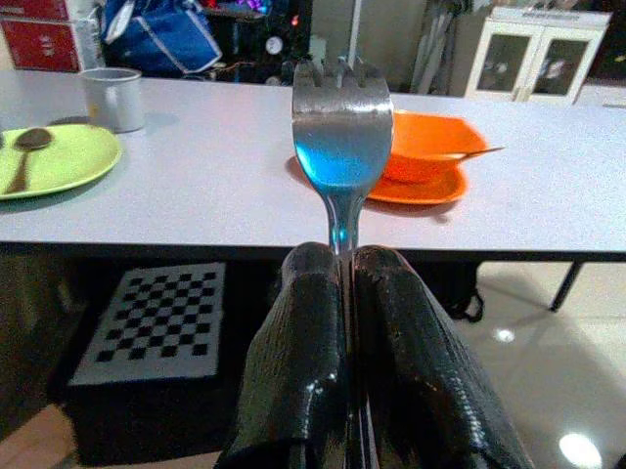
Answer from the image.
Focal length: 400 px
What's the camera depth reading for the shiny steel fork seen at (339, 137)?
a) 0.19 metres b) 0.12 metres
b

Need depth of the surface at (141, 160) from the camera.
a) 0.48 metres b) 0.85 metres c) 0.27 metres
a

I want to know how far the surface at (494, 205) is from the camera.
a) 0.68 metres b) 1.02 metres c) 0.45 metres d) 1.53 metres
c

